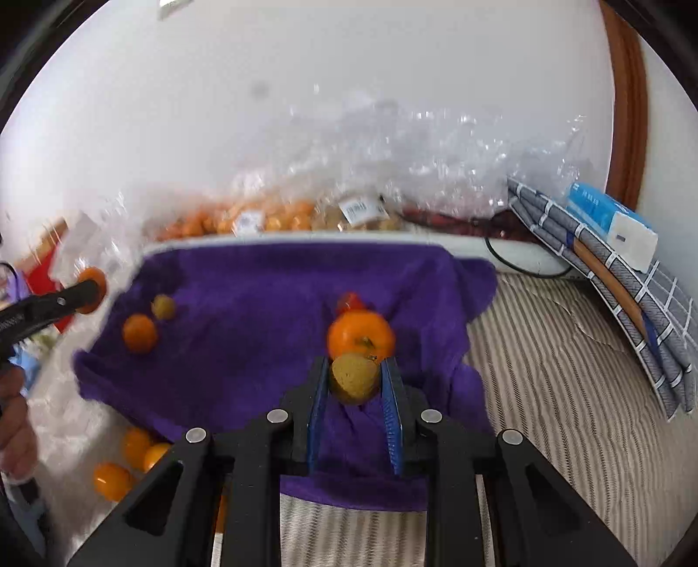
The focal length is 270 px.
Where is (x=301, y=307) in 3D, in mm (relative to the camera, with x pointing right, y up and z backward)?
(-46, -9, -234)

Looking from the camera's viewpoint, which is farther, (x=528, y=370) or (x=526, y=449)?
(x=528, y=370)

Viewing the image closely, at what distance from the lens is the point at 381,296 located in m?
0.225

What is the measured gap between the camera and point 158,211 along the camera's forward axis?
314 millimetres

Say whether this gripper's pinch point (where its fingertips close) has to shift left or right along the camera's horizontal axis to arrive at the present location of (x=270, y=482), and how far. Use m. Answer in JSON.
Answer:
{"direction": "left", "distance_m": 0.021}

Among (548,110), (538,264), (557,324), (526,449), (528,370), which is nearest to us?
(526,449)

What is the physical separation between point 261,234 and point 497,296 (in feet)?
0.870

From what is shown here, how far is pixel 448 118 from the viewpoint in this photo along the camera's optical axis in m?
0.277

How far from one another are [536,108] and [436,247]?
13.15 inches

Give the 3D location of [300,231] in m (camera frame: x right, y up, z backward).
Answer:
(-0.066, 0.079, -0.319)

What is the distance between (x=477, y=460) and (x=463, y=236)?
0.809 feet

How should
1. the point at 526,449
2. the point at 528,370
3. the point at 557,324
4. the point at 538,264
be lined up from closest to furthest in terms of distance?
the point at 526,449 → the point at 528,370 → the point at 557,324 → the point at 538,264

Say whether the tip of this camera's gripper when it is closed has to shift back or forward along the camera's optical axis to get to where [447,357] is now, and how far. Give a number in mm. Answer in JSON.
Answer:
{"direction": "forward", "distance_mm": 22}

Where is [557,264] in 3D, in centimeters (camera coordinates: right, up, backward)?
(21.4, 3.4, -22.3)

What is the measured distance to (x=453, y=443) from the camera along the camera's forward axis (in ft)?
0.208

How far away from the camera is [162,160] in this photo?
15.08 inches

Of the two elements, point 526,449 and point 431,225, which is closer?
point 526,449

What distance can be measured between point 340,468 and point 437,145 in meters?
0.363

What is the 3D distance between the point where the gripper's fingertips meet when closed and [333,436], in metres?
0.050

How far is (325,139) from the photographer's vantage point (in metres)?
0.344

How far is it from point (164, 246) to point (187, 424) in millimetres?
273

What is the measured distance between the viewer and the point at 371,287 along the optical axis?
236mm

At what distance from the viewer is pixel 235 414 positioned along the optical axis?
0.159 m

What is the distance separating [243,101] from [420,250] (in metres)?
0.372

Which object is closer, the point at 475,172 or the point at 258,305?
the point at 258,305

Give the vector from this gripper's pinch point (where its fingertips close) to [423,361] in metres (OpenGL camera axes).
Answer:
(0.046, -0.008, -0.046)

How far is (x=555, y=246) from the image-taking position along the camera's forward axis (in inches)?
8.35
